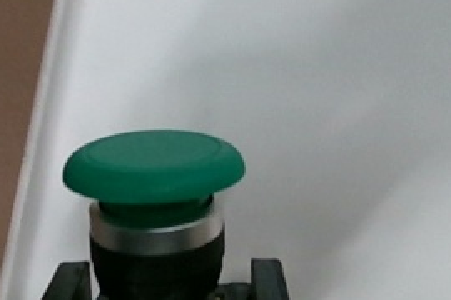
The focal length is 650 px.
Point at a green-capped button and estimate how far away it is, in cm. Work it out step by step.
Position in the image: (157, 165)
Edges: (65, 168), (243, 168)
Span in pixels = 243 - 65 = 178 px
Real span ~ 3.6 cm
Depth = focal length * real span / span in pixels = 650 * 3.6 / 178 = 13.1 cm
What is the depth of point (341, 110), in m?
0.230
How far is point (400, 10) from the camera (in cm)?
22.5
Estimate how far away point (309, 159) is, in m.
0.233
